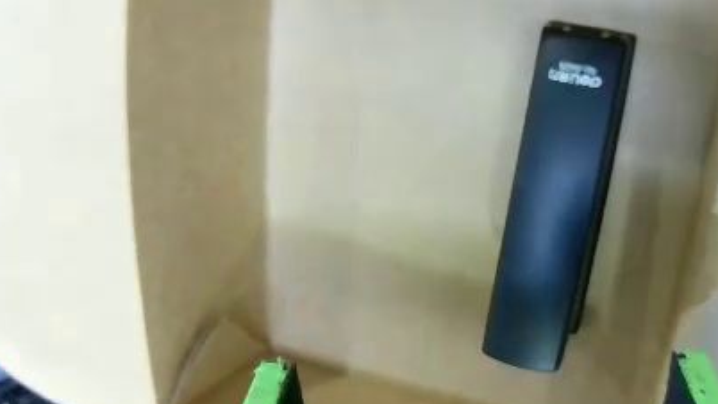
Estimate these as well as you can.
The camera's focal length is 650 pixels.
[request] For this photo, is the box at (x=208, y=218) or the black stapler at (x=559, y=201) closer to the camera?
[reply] black stapler
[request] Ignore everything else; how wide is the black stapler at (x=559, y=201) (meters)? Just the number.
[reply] 0.031
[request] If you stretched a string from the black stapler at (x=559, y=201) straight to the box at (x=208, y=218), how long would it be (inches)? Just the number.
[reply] 5.4
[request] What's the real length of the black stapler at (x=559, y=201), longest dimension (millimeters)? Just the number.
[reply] 119
